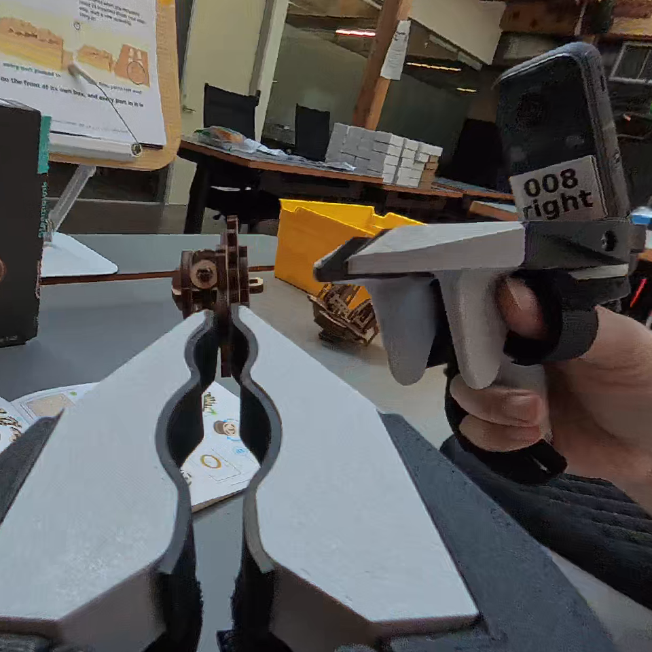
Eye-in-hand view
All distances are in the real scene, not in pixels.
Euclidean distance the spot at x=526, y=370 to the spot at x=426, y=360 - 4.4 cm
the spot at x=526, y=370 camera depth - 25.4 cm
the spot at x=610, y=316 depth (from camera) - 24.4 cm
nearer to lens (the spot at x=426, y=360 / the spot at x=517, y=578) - The spot at x=517, y=578
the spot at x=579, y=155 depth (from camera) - 28.3 cm
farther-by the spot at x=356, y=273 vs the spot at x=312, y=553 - 11.5 cm
